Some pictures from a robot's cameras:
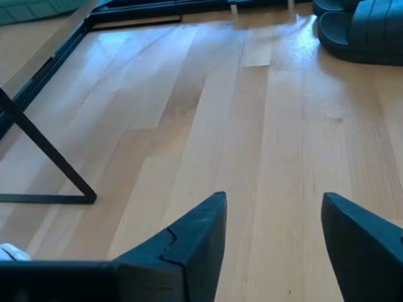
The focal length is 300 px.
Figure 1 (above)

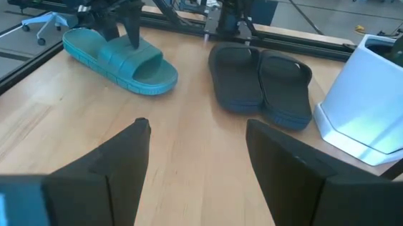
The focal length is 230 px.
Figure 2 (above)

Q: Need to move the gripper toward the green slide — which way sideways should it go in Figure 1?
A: right
